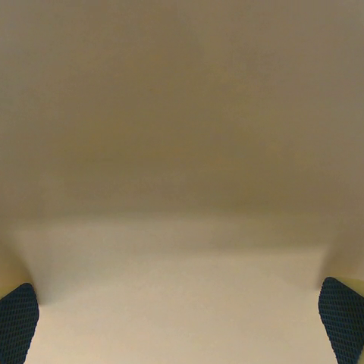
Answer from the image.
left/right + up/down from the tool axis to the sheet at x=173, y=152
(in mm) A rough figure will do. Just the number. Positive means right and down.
[-1, -46]

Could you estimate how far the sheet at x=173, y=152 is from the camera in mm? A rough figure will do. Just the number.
77

